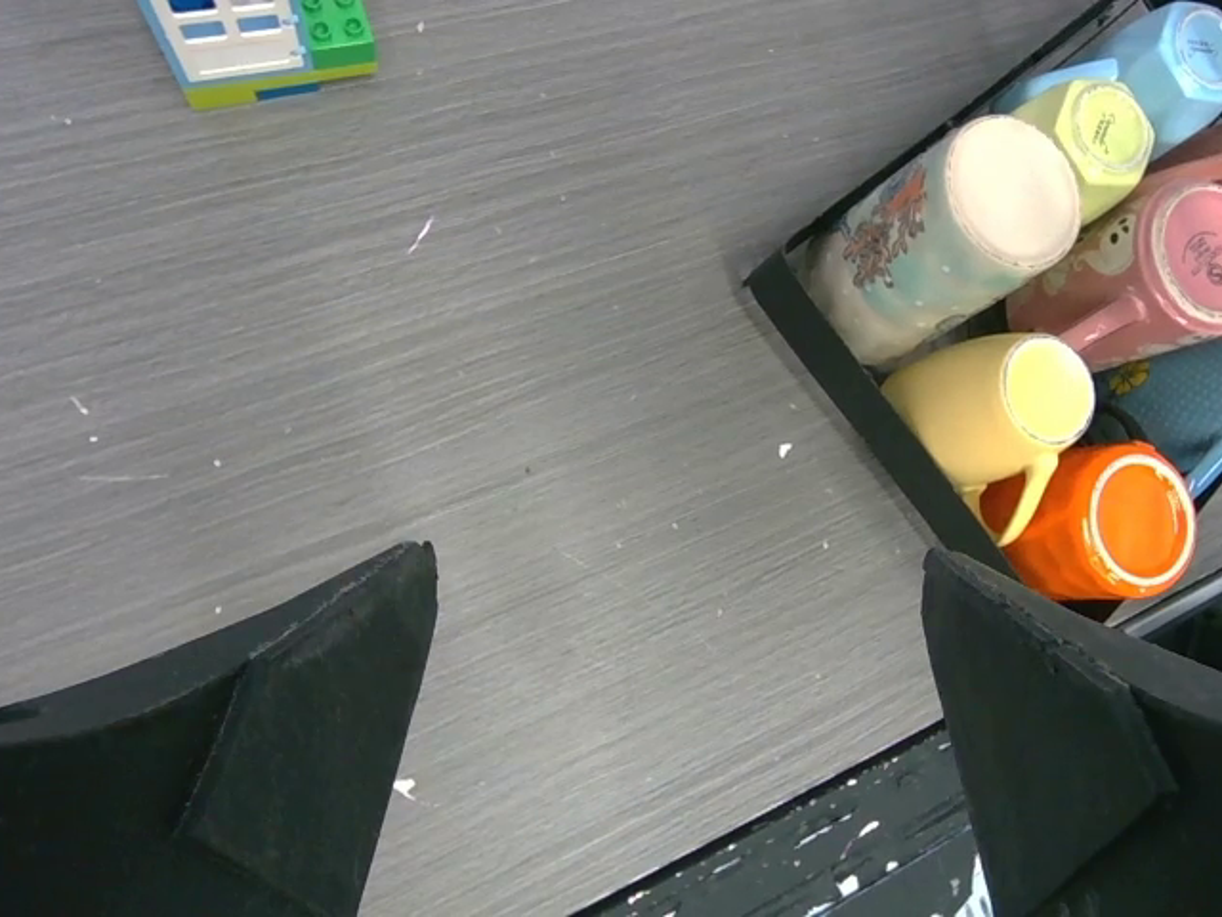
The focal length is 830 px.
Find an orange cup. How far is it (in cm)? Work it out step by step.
Pixel: (1104, 545)
Edges: (1029, 524), (1193, 519)
Size in pixels = √((1193 - 1029)² + (524 - 519)²) = 164 px
Physical size ≈ 8.6 cm
Depth = focal length · physical size / size in pixels = 830 · 8.6 / 164 = 43.5 cm
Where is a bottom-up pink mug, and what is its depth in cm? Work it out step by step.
Pixel: (1154, 287)
Edges: (1097, 226), (1194, 341)
Size in pixels = √((1194 - 1097)² + (341 - 226)²) = 150 px
Physical size ≈ 8.1 cm
Depth = focal length · physical size / size in pixels = 830 · 8.1 / 150 = 44.8 cm
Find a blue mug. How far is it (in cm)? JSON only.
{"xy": [1171, 56], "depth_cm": 44.6}
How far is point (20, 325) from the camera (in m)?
0.394
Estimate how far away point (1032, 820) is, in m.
0.102
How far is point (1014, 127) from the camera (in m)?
0.374
